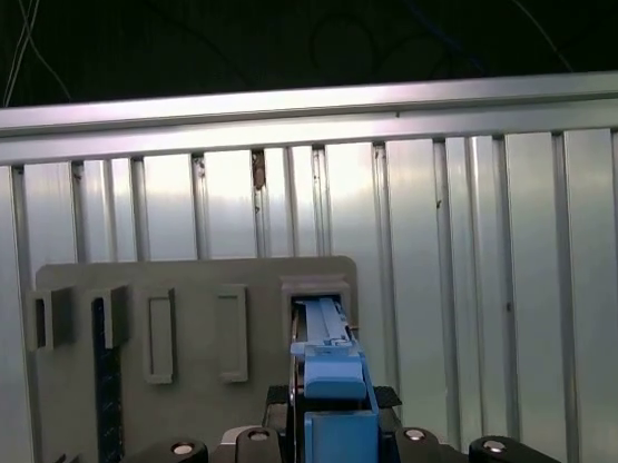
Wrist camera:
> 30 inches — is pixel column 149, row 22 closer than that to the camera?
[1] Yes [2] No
[2] No
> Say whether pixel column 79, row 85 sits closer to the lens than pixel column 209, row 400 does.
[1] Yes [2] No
[2] No
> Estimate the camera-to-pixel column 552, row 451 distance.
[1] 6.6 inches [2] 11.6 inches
[2] 11.6 inches
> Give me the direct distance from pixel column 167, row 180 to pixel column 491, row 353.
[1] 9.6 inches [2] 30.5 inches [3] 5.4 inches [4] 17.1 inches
[1] 9.6 inches
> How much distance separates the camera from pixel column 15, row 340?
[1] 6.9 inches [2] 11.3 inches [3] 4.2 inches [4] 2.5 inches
[2] 11.3 inches
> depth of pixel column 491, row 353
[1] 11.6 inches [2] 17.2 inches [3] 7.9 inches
[1] 11.6 inches
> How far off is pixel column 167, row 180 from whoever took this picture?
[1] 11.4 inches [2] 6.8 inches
[1] 11.4 inches
